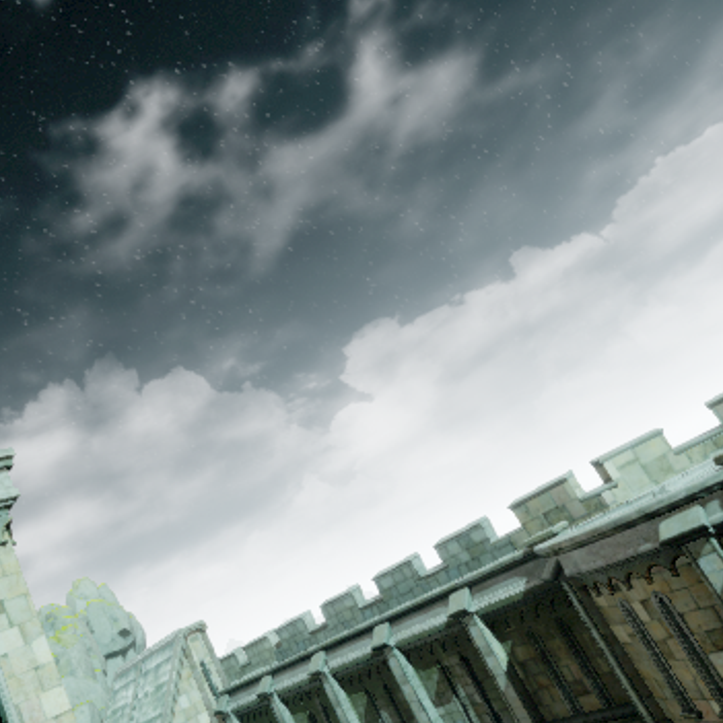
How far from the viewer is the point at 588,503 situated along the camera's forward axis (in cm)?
2147

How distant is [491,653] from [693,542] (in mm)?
8249

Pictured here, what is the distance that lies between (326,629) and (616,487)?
14475 millimetres

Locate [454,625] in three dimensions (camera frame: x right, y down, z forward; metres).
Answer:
(2.72, 8.20, 20.10)

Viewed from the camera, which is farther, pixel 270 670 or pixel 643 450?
pixel 270 670

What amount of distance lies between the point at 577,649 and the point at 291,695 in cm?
1245

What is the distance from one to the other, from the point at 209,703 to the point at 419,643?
1274 cm

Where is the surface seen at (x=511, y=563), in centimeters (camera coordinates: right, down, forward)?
(409, 583, 1895)

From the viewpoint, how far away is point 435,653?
21.0m

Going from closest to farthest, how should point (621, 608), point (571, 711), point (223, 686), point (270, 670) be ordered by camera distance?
point (621, 608), point (571, 711), point (270, 670), point (223, 686)

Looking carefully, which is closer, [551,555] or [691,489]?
[691,489]

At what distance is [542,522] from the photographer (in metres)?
22.4

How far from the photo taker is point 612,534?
46.9ft

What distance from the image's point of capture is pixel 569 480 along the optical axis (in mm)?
21883

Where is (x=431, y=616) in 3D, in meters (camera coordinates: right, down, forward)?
(2.11, 8.27, 20.84)

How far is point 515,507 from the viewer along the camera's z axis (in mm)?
22932

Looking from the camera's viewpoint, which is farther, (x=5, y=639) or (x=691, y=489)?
(x=691, y=489)

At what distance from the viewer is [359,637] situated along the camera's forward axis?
2280cm

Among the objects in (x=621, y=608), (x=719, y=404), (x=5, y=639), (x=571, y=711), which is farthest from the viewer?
(x=719, y=404)

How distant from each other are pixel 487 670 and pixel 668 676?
6.49m

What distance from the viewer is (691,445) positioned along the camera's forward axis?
2178 centimetres

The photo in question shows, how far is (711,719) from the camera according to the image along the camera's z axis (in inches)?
547

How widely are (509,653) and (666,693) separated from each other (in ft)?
17.3
